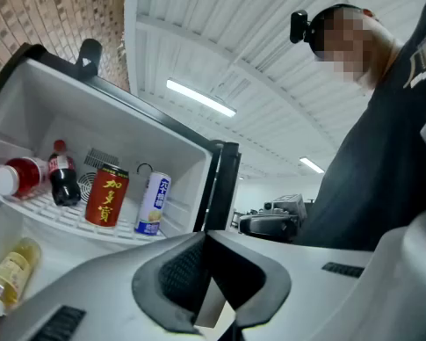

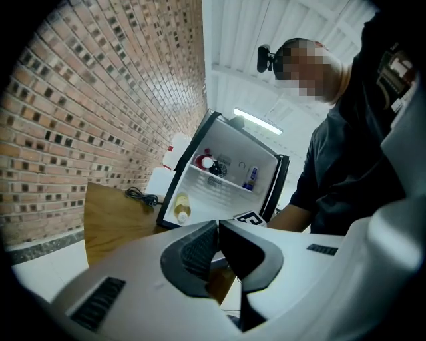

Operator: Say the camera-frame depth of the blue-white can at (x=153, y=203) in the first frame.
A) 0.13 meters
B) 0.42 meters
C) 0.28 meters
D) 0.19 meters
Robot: C
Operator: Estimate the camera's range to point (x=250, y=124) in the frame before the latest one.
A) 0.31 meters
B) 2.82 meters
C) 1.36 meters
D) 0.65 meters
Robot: B
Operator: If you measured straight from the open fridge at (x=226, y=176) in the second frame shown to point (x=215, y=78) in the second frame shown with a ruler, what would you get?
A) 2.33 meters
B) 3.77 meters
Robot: A
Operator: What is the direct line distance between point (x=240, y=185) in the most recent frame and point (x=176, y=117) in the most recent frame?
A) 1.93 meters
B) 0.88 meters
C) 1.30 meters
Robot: C
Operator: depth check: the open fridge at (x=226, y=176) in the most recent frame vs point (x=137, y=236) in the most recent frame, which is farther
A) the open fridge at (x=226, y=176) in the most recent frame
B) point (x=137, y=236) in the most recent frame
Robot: A
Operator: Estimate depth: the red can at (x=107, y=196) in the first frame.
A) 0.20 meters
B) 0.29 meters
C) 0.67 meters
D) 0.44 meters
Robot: A
